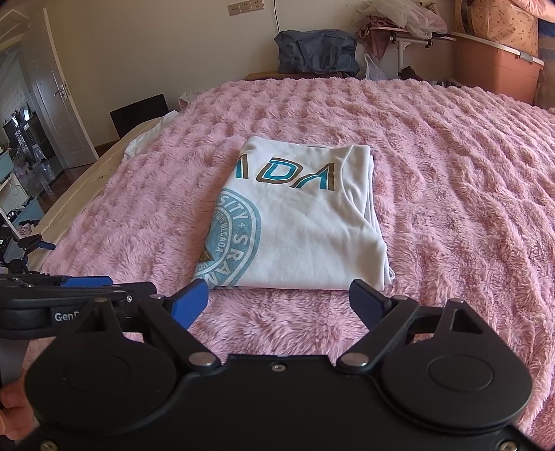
Work out how far the bare beige mattress strip at (x=79, y=186) is from the camera's viewpoint. Roughly is fine. Don't use digits.
seventy-seven centimetres
Find the distance between the dark blue bag at (x=317, y=51) and the camera. Roughly is fine. Don't use digits.
one hundred thirty-four centimetres
please estimate depth for the spot at (x=498, y=205)
Roughly is fine. Don't use digits.
thirty-two centimetres
Out of the spot at (x=451, y=273) and the spot at (x=321, y=18), which is closer in?
the spot at (x=451, y=273)
